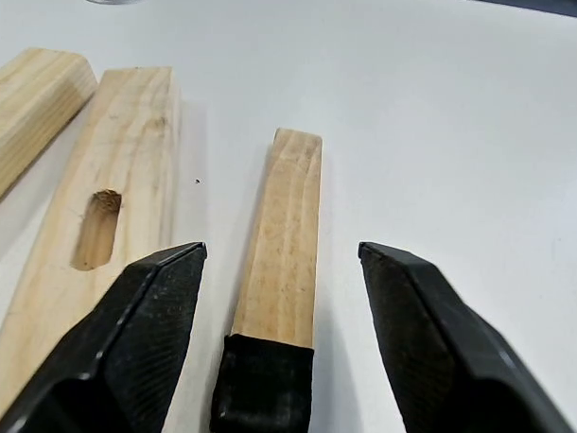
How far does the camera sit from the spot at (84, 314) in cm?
about 8.0 centimetres

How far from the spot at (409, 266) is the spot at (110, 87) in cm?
about 15.5 centimetres

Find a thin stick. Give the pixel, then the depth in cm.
(290, 191), 12.9 centimetres

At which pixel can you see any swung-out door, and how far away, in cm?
I don't see any swung-out door in this image.

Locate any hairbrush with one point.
I can't tell, because I don't see any hairbrush.

